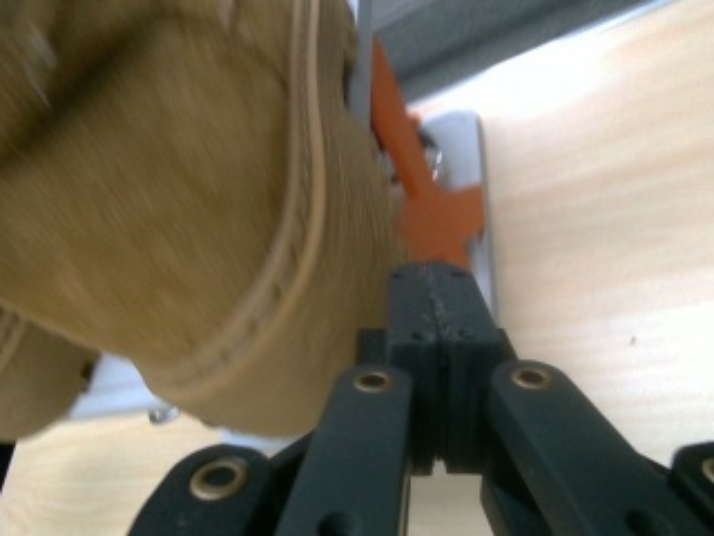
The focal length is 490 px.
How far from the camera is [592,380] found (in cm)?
27.2

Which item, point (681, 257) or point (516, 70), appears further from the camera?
point (516, 70)

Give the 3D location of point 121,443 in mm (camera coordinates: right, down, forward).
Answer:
(-251, 188, 529)

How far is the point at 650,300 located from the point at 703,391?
0.06m

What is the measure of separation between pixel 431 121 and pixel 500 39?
1.03 meters

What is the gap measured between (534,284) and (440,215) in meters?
0.09

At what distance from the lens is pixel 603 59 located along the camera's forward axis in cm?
34.1

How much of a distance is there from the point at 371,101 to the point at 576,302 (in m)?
0.17

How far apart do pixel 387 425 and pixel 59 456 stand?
673mm

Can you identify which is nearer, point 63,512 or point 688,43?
point 688,43

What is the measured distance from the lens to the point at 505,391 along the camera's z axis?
7.0 centimetres

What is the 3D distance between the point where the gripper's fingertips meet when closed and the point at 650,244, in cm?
23.3

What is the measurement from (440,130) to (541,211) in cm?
11.0

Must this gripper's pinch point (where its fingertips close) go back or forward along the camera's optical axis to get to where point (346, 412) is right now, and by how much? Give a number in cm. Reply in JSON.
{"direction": "back", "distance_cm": 4.4}

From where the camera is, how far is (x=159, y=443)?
1.605 ft

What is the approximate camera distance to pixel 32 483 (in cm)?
60.9

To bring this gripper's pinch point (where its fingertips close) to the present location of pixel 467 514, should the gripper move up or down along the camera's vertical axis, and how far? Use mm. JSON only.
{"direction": "down", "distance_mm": 143}

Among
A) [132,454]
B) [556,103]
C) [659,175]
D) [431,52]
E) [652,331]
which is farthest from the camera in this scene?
[431,52]

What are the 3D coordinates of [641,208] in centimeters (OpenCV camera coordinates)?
(17.6, -3.6, 28.9)

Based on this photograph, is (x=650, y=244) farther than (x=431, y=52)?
No

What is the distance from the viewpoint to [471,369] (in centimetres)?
8.2

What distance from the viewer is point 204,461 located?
0.06 meters

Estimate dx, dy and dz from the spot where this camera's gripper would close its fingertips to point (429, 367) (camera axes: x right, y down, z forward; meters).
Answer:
(-0.002, 0.010, -0.029)

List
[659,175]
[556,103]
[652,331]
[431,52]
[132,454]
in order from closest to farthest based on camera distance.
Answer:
[652,331]
[659,175]
[556,103]
[132,454]
[431,52]

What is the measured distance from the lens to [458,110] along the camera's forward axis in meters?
0.39

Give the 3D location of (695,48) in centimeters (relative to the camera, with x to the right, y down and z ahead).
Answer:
(22.2, -14.4, 30.5)

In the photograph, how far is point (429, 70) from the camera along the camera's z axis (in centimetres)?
137.5
